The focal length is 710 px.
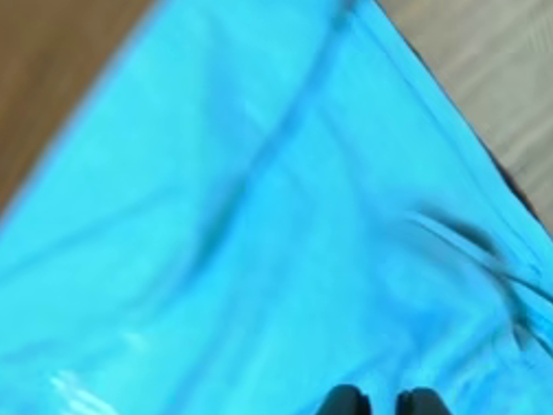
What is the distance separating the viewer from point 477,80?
26.2cm

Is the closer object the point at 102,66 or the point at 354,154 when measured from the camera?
the point at 354,154

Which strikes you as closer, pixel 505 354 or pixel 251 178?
pixel 505 354

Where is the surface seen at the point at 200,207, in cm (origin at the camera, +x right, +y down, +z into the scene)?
(-3.3, 0.0, 33.4)

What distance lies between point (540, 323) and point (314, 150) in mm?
115

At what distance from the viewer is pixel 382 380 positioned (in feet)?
0.998

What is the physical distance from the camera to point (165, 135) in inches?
13.18

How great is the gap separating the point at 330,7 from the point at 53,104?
0.154 meters

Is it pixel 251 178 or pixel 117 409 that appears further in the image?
pixel 117 409

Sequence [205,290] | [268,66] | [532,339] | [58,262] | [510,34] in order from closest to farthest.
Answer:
[510,34] → [532,339] → [268,66] → [205,290] → [58,262]

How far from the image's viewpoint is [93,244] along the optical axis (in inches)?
14.53

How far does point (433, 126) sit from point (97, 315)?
202mm

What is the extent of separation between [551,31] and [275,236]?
145mm

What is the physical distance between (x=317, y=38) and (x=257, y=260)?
0.102 metres

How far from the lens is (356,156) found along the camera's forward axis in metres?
0.291

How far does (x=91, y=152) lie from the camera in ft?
1.171

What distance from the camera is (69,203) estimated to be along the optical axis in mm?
371

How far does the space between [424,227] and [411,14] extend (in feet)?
0.277

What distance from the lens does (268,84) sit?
30.3 centimetres

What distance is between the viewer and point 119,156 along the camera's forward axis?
1.148 ft

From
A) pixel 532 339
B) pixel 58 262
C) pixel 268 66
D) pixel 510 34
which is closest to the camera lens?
pixel 510 34

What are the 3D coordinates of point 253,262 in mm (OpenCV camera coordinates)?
(-9, 24, 326)

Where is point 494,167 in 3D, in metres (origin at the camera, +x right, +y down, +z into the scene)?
(0.084, -0.015, 0.265)
